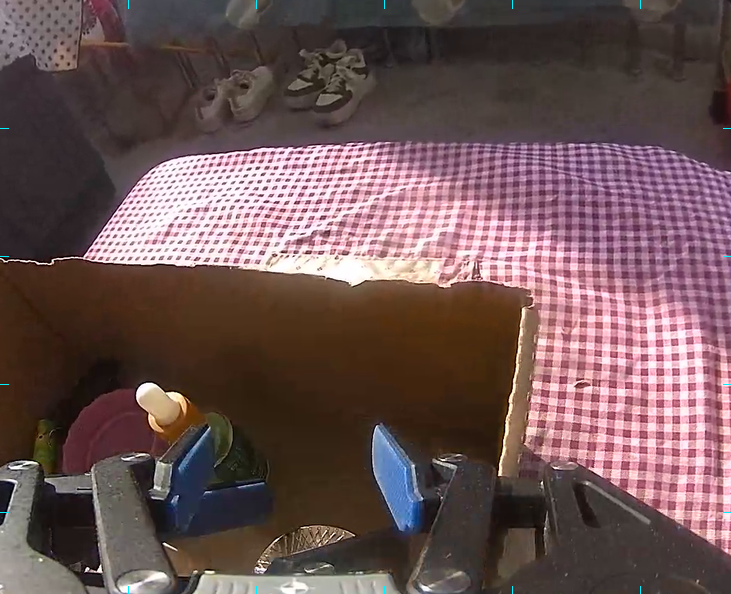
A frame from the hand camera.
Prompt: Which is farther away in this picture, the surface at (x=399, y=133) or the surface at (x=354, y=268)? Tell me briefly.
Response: The surface at (x=399, y=133), I'd say.

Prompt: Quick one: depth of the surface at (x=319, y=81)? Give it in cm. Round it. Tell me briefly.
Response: Roughly 133 cm from the viewpoint.

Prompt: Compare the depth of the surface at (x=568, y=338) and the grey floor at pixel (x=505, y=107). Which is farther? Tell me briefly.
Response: That would be the grey floor at pixel (x=505, y=107).

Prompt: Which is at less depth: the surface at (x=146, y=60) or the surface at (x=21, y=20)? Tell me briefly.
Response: The surface at (x=21, y=20) sits closer.

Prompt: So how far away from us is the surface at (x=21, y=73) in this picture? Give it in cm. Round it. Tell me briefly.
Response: I'd say 90 cm.

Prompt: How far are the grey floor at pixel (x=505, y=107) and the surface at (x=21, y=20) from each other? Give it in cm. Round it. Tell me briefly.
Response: Approximately 118 cm.

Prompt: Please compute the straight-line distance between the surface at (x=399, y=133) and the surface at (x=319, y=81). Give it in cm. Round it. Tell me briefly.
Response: Best guess: 31 cm.

